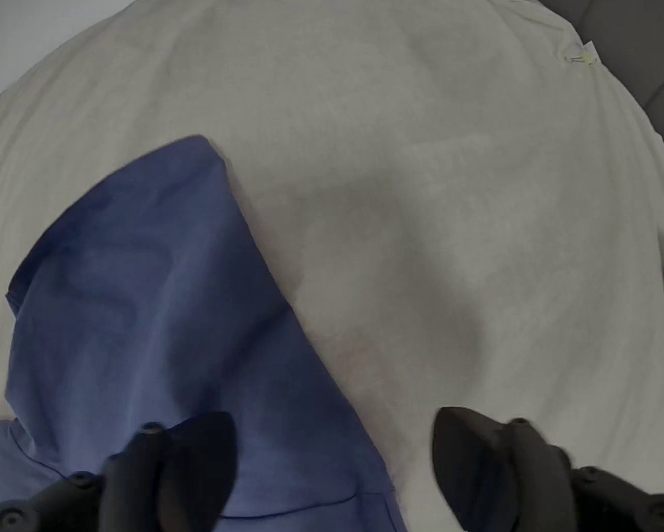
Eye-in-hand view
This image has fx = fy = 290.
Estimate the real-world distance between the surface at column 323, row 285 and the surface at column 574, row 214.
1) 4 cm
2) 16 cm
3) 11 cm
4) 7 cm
2) 16 cm
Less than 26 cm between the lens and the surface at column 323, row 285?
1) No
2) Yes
2) Yes
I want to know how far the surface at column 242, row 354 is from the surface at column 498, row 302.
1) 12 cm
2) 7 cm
1) 12 cm
